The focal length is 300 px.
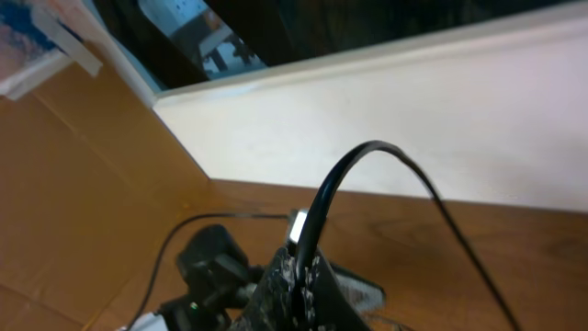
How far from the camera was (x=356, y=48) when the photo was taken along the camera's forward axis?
0.608 meters

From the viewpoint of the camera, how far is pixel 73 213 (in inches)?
34.38

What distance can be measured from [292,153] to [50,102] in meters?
0.685

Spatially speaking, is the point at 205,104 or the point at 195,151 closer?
the point at 205,104

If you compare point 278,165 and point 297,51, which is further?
point 278,165

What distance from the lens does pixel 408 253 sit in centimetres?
64.5

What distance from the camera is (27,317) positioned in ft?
2.611

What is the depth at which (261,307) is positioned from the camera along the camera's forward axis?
0.194 ft

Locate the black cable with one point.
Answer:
(342, 175)

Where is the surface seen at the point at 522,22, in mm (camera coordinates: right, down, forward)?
(333, -204, 425)

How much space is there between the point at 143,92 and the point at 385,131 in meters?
0.820

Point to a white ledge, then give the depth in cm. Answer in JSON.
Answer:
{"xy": [414, 109], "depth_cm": 56.7}

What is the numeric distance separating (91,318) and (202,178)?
1.884ft

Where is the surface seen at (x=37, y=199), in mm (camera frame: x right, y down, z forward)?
(-694, 98, 806)

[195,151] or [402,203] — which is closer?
[402,203]

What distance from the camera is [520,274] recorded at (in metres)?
0.530

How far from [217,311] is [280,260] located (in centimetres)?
31.2

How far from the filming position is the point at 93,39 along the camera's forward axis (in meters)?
0.884

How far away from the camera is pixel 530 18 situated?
42.2 centimetres
